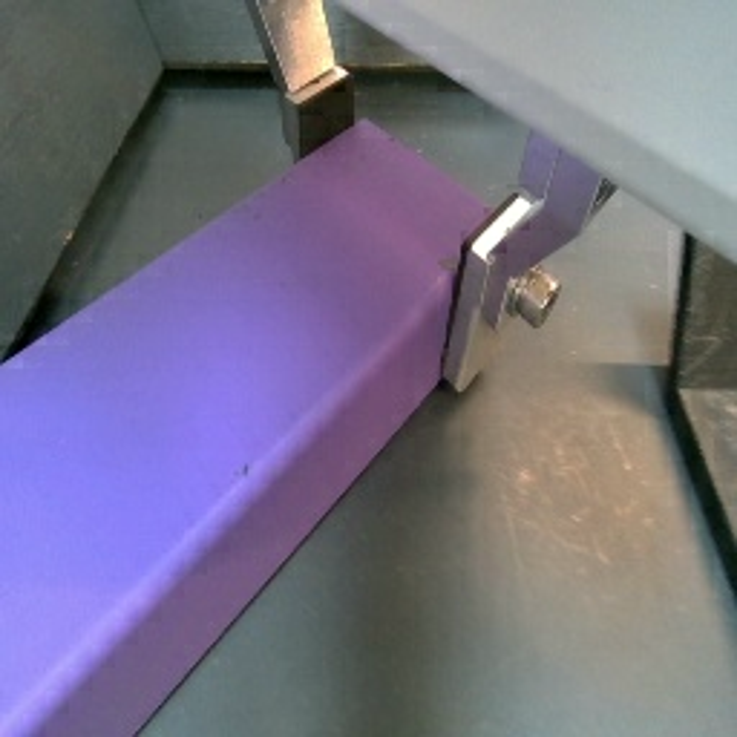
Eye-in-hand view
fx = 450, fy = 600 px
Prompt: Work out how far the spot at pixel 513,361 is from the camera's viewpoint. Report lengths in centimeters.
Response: roughly 14.8 cm

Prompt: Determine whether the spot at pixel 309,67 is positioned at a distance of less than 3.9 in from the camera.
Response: no

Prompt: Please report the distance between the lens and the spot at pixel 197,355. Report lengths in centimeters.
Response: roughly 11.3 cm

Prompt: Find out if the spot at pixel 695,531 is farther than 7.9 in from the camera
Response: no

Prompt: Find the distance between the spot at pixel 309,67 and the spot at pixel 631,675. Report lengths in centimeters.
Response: roughly 16.0 cm

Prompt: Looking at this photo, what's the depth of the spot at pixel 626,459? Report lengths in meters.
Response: roughly 0.130 m

